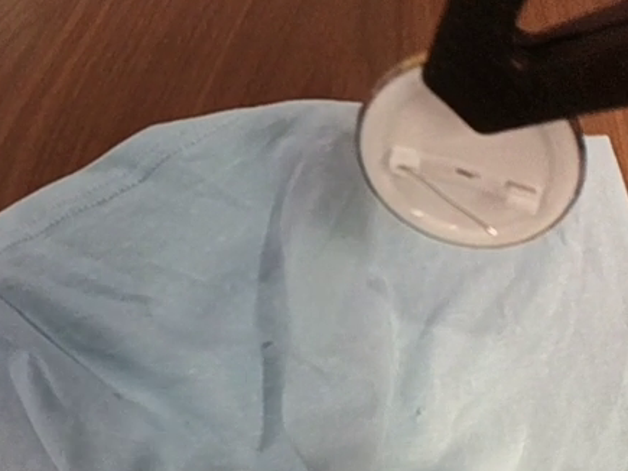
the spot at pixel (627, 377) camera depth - 13 cm.
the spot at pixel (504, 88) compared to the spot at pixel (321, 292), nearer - The spot at pixel (504, 88).
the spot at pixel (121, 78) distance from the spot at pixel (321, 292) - 14 cm.
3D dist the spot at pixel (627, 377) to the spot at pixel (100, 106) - 23 cm.
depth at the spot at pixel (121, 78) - 21 cm.
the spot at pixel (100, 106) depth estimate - 20 cm.
